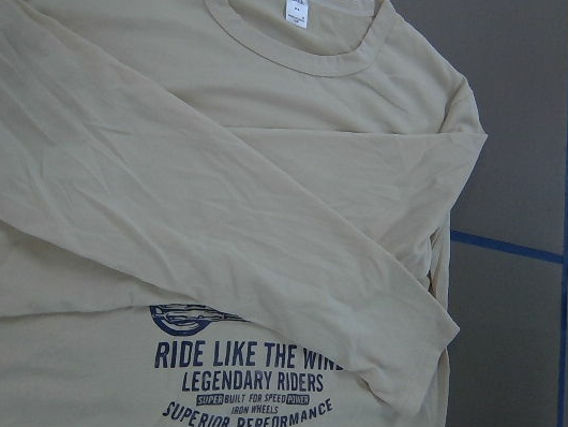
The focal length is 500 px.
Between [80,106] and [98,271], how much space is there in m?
0.105

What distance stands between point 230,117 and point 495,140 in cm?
29.8

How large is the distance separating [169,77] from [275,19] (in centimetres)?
10.5

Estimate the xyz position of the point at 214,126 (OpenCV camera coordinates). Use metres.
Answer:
(-0.050, -0.063, 0.358)

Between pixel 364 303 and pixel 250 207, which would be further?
pixel 364 303

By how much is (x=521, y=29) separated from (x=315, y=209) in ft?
1.155

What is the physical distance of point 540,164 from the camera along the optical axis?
1.797 feet

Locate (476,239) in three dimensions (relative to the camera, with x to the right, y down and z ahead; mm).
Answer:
(189, 26, 488)

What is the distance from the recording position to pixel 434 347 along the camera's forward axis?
1.470 ft

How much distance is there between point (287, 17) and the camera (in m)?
0.398

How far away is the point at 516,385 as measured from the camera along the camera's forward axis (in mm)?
501

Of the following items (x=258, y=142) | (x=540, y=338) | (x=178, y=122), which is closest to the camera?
(x=178, y=122)

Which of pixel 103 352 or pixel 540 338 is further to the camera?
pixel 540 338

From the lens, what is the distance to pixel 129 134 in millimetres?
329

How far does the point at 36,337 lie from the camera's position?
0.295 m

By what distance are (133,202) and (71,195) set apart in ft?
0.123

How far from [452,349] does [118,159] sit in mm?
339

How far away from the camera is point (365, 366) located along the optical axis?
0.408 meters

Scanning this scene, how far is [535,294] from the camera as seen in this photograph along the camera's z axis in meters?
0.526

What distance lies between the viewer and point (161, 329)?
332mm

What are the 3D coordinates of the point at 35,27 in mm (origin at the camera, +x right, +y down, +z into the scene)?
(-153, -115, 307)

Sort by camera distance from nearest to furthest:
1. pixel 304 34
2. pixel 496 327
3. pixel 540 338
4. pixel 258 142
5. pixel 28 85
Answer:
1. pixel 28 85
2. pixel 258 142
3. pixel 304 34
4. pixel 496 327
5. pixel 540 338

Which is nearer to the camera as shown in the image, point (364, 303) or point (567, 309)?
point (364, 303)
